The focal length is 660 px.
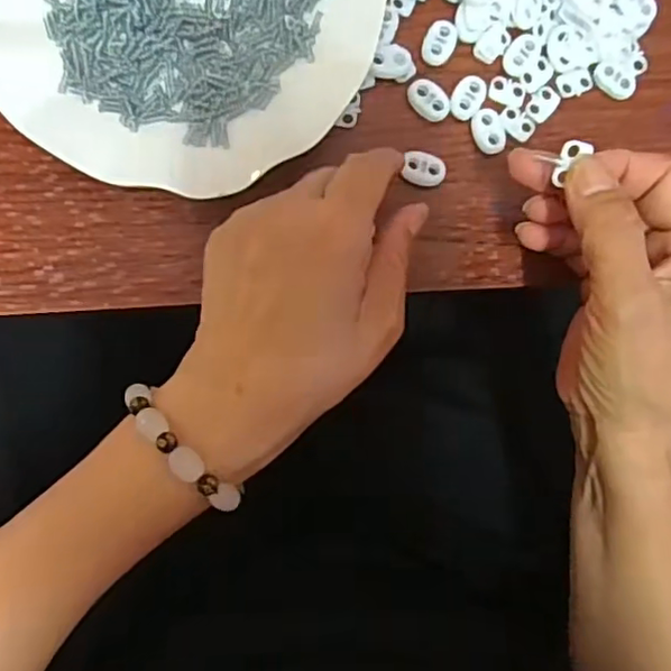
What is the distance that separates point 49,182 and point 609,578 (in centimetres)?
32.5

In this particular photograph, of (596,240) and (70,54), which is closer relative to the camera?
(596,240)

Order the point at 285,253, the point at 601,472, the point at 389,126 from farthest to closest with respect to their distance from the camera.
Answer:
1. the point at 389,126
2. the point at 601,472
3. the point at 285,253

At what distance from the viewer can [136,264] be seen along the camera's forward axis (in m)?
0.315

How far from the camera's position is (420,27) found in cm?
33.1

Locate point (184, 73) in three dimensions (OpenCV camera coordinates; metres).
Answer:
(-0.070, -0.122, 0.311)

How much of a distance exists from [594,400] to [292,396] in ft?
0.412

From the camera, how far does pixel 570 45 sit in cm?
33.6

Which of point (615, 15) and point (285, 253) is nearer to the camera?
point (285, 253)

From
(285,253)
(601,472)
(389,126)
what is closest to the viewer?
(285,253)

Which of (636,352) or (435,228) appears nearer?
(636,352)

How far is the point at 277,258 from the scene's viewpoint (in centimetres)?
24.0

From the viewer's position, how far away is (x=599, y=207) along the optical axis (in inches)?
9.94

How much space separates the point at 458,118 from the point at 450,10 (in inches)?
2.14

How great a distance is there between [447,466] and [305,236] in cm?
24.6

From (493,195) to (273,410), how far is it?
16.6 centimetres

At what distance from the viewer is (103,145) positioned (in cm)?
29.6

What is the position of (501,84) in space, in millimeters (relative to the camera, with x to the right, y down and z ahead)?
(83, -126, 335)

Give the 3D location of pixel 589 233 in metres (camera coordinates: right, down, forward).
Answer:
(0.098, -0.039, 0.254)

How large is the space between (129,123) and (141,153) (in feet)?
0.052

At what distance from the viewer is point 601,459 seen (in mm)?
284

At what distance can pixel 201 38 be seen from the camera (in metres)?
0.313

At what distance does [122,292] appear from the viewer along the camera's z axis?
315 mm
